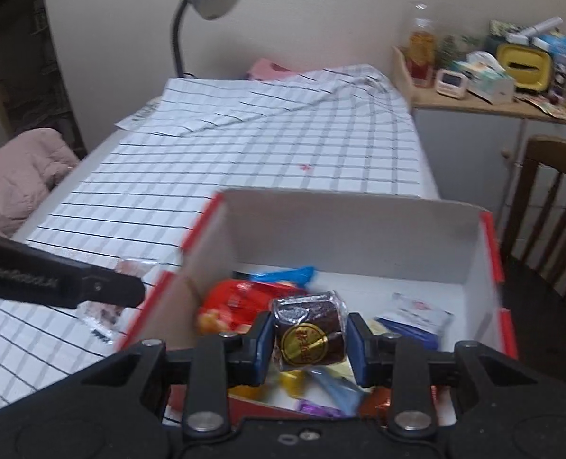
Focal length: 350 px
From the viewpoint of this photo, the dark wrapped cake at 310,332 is 13.3 cm away.
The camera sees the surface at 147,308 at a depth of 26.4 cm.
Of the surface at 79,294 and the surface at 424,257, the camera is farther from the surface at 424,257.
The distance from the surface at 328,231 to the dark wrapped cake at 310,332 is 24.3 cm.
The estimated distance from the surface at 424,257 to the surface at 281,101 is 63.1 cm.
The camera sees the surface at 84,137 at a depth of 132.6 cm.
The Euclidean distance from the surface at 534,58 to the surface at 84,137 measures 166.9 cm.
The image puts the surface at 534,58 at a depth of 70.5 cm.
